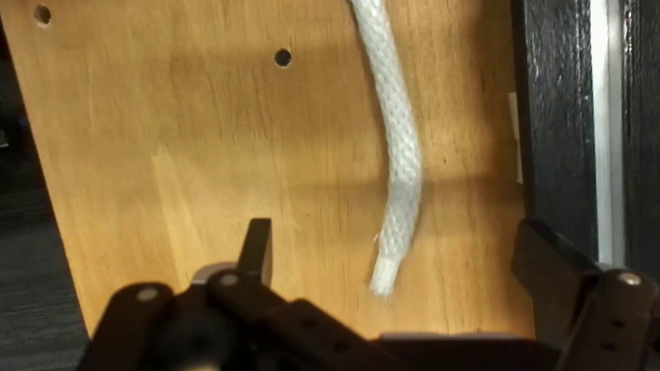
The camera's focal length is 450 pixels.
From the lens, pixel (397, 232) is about 0.25m away.
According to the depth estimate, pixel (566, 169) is 0.20m from the camera.
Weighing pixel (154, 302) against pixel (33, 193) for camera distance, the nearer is pixel (154, 302).
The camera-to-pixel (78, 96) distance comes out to 0.25m.
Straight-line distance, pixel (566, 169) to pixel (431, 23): 0.10m.
